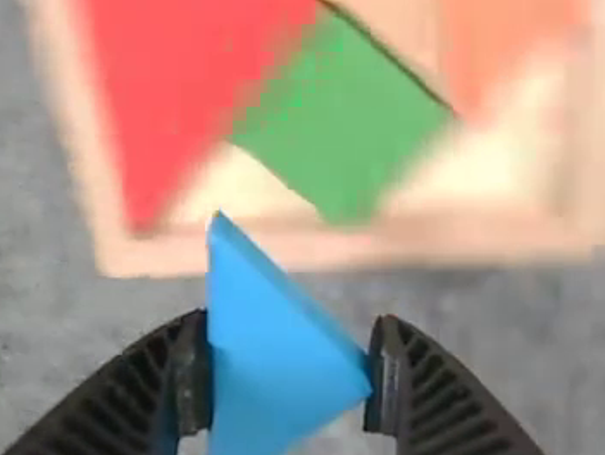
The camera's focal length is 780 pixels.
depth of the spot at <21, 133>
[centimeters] The camera is 18.1 cm from the spot at <21, 133>.
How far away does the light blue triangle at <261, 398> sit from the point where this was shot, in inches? The light blue triangle at <261, 398> sits about 4.9 in away.
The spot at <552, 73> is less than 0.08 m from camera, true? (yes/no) no
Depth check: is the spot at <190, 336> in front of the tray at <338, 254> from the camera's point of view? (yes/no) yes
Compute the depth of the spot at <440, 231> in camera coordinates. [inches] I'd say 7.1 in.
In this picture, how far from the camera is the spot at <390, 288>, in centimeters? Its depth is about 19.8 cm.
